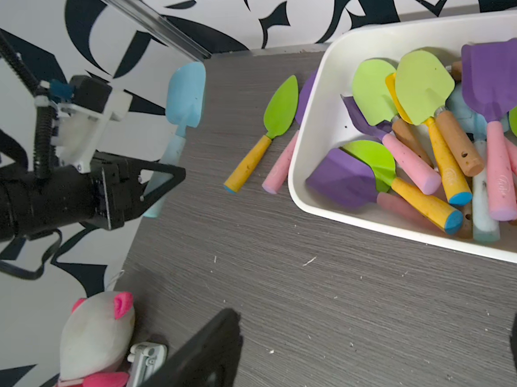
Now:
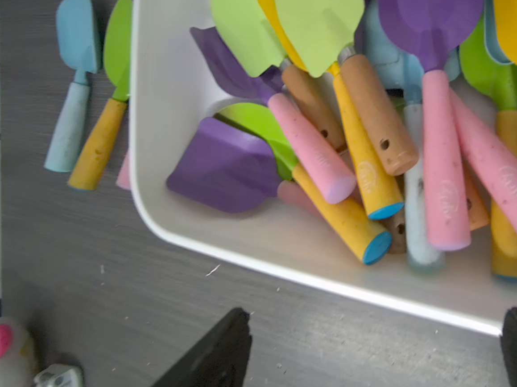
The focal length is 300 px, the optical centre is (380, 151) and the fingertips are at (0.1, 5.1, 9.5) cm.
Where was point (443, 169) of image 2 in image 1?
[500, 169]
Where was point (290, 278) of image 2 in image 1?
[396, 234]
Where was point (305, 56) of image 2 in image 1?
[410, 113]
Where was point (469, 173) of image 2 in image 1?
[516, 178]
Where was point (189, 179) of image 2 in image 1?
[319, 183]
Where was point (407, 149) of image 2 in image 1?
[478, 158]
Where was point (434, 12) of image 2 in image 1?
[494, 94]
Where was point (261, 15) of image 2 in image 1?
[385, 91]
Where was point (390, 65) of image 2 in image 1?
[466, 119]
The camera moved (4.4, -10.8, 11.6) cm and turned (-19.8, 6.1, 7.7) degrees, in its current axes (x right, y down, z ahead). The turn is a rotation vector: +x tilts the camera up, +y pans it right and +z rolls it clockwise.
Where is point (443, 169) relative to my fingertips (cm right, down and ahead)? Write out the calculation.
In image 1: (500, 169)
Lens distortion: small
Corrected for the turn = (500, 169) rotated by (19.8, -6.1, -7.7) degrees = (463, 50)
Shift in y = 50 − 169 = -119 px
Pixels from centre = 50 − 151 = -101 px
Depth = (focal length × move down − pixels from centre × move ahead) ÷ shift = (300 × (-10.8) − (-101) × 11.6) ÷ (-119) = (-3240 − (-1171.6)) ÷ (-119) = -2068.4 ÷ (-119) = 17.4 cm
Right of the camera = (x − centre x) × depth ÷ focal length = (443 − 380) × 17.4 ÷ 300 = 3.7 cm
Down from the camera = (y − centre y) × depth ÷ focal length = (169 − 151) × 17.4 ÷ 300 = 1.0 cm
Offset = (right, down, depth) − fingertips = (3.7, 1.0, 17.4) − (0.1, 5.1, 9.5) = (3.6, -4.1, 7.9) cm
Would the fingertips close on that exact spot? no
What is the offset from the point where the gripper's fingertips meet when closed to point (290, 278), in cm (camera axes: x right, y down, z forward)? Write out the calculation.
In image 1: (396, 234)
Lens distortion: small
Corrected for the turn = (396, 234) rotated by (19.8, -6.1, -7.7) degrees = (368, 128)
Shift in y = 128 − 278 = -150 px
Pixels from centre = 128 − 151 = -23 px
Depth = (focal length × move down − pixels from centre × move ahead) ÷ shift = (300 × (-10.8) − (-23) × 11.6) ÷ (-150) = (-3240 − (-266.8)) ÷ (-150) = -2973.2 ÷ (-150) = 19.8 cm
Right of the camera ≈ -5.9 cm
Down from the camera ≈ 7.8 cm
Offset = (right, down, depth) − fingertips = (-5.9, 7.8, 19.8) − (0.1, 5.1, 9.5) = (-6.0, 2.7, 10.3) cm
Would the fingertips close on that exact spot? no
